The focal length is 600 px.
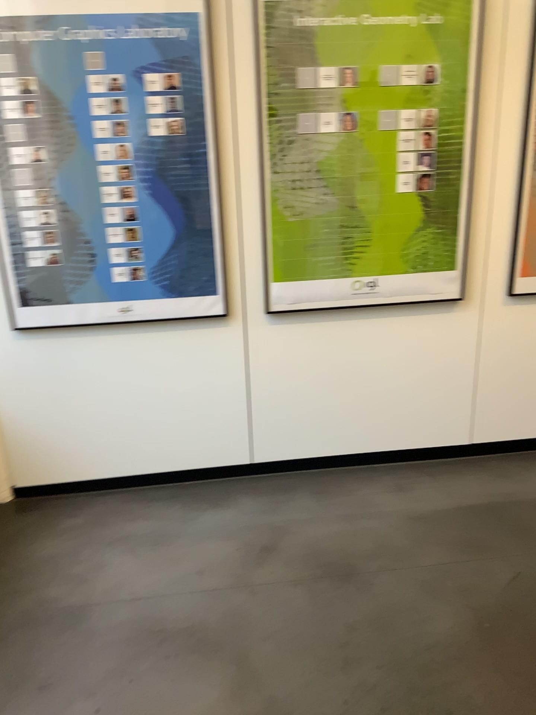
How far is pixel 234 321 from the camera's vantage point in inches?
107

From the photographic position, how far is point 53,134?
7.73 feet

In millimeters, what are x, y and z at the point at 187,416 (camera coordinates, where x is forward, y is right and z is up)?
(2836, -380, -317)

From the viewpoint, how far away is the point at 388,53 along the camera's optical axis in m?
2.40

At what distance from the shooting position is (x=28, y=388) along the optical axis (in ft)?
8.89

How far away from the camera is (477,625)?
78.6 inches

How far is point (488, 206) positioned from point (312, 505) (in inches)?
61.5

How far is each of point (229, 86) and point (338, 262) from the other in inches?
33.7

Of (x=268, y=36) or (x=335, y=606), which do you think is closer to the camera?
(x=335, y=606)

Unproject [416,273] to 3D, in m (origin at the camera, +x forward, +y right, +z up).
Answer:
(2.71, 0.68, 0.35)

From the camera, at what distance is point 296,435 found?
294 centimetres

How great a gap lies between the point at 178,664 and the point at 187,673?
4cm

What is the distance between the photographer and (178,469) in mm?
2930

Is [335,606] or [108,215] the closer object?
[335,606]

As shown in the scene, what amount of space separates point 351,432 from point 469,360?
26.4 inches

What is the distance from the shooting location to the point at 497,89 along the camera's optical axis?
2.51 m

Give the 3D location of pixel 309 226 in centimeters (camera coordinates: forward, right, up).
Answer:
(259, 19, 54)

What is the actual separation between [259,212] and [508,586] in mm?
1761

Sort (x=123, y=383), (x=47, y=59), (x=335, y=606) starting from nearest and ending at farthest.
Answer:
(x=335, y=606) < (x=47, y=59) < (x=123, y=383)

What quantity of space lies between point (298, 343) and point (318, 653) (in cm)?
133

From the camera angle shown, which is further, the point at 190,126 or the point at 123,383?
the point at 123,383

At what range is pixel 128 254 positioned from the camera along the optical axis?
8.32 feet

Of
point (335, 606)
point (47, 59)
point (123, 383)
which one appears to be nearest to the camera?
point (335, 606)
